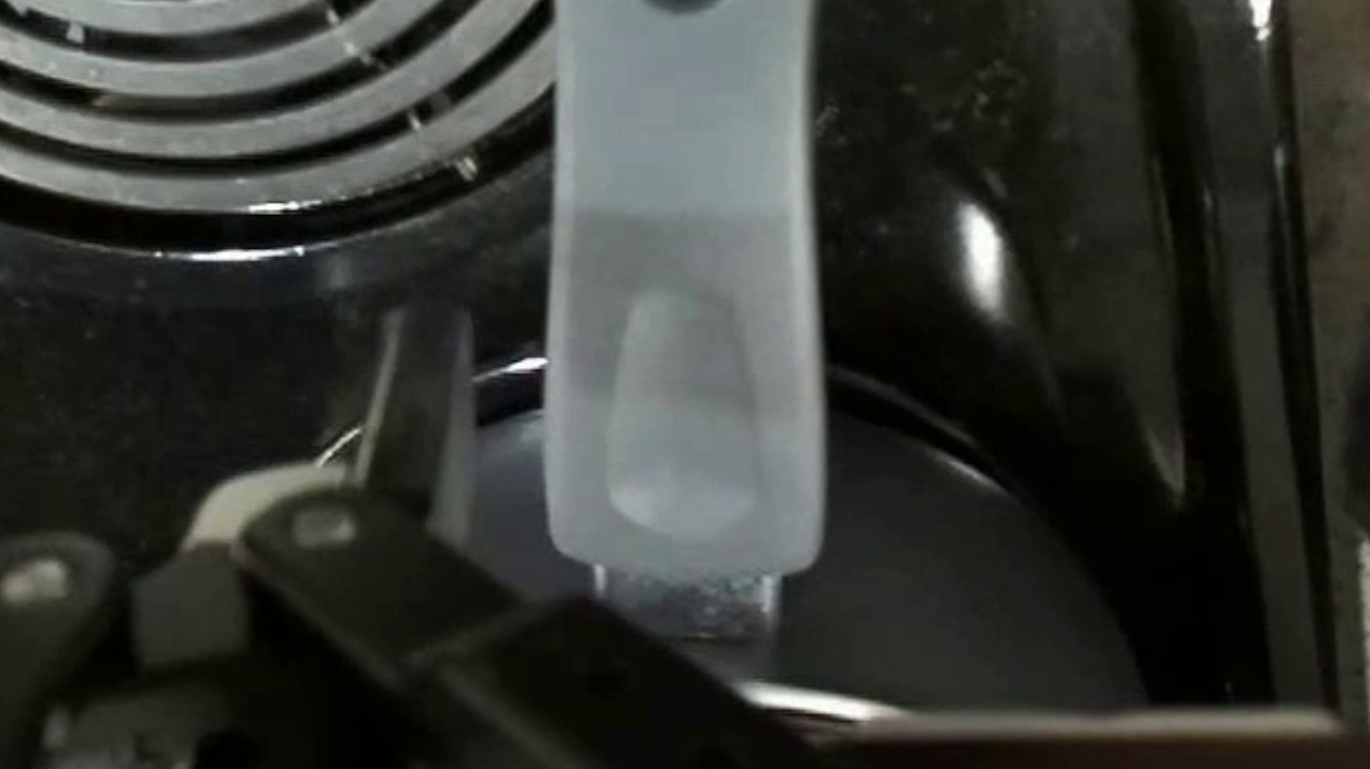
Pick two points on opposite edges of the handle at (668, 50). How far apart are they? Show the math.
True size ≈ 2.6 cm
Endpoints: (560, 50), (809, 50)
Size in the image = 809 - 560 = 249 px
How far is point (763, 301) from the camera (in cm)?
19.0
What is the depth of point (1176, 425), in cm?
33.0
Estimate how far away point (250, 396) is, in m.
0.334
